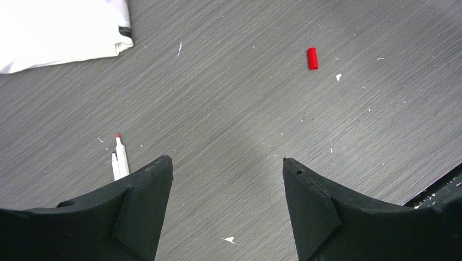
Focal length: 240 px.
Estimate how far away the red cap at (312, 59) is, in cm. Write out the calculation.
Physical span ≈ 3.2 cm
Opposite edges: (311, 47), (313, 69)
Span in the image = √((313 - 311)² + (69 - 47)²) = 22 px
Distance from the camera = focal length × physical span / span in the image = 240 × 3.2 / 22 = 34.9 cm
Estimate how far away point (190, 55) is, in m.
0.360
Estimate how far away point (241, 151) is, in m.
0.340
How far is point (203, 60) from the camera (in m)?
0.358
